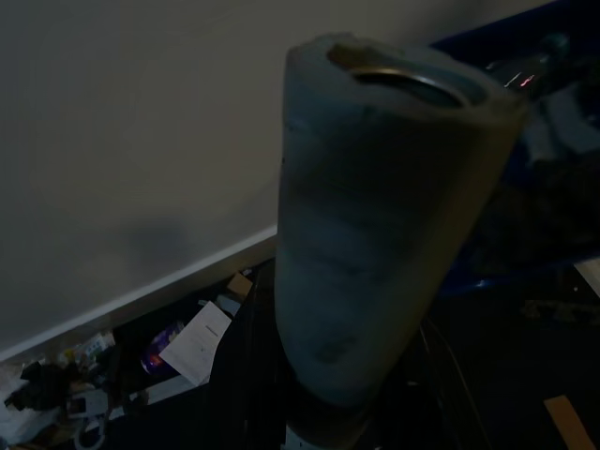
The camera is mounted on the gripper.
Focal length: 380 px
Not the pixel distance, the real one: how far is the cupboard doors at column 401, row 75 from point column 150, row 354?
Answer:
I can't find the cupboard doors in this picture.
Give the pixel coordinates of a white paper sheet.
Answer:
column 198, row 342
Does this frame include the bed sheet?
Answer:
No.
